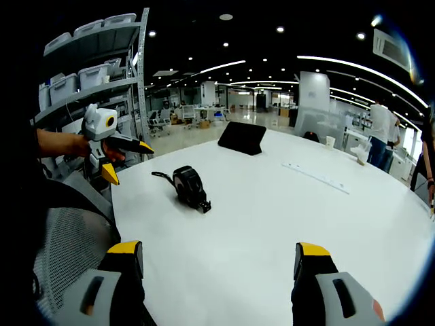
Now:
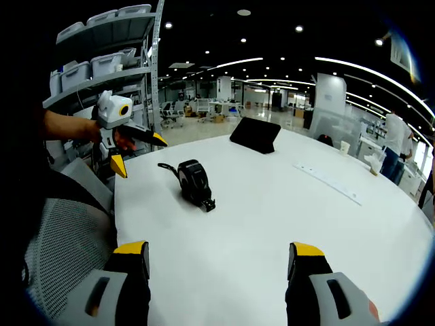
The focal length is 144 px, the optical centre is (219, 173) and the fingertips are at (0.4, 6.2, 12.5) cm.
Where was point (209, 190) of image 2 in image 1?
[204, 193]
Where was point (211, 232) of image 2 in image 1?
[210, 231]
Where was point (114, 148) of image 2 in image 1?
[104, 157]
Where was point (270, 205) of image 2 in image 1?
[262, 203]
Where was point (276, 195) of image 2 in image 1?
[267, 193]
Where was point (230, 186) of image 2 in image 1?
[223, 188]
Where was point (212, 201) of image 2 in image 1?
[208, 202]
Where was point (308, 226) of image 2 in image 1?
[301, 221]
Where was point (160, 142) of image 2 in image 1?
[147, 150]
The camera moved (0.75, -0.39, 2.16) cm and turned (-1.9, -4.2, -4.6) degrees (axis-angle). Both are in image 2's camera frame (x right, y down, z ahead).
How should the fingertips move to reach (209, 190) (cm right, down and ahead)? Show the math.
Match in image 1: (204, 193)
Lens distortion: small
Corrected for the turn = (204, 193) rotated by (1.9, 4.2, 4.6) degrees = (213, 187)
Shift in x = 213 − 209 = 4 px, too small to triangulate
Depth ≈ 30.3 cm
Right of the camera ≈ -2.2 cm
Down from the camera ≈ 3.7 cm
Offset = (right, down, depth) − fingertips = (-2.2, 3.7, 30.3) − (0.4, 6.2, 12.5) = (-2.6, -2.5, 17.8) cm
Between the fingers? no
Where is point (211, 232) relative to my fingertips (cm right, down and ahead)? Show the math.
Match in image 1: (210, 231)
Lens distortion: small
Corrected for the turn = (210, 231) rotated by (1.9, 4.2, 4.6) degrees = (216, 225)
Shift in y = 225 − 232 = -7 px, too small to triangulate
Depth ≈ 24.4 cm
Right of the camera ≈ -1.3 cm
Down from the camera ≈ 10.7 cm
Offset = (right, down, depth) − fingertips = (-1.3, 10.7, 24.4) − (0.4, 6.2, 12.5) = (-1.7, 4.5, 11.9) cm
Between the fingers? no
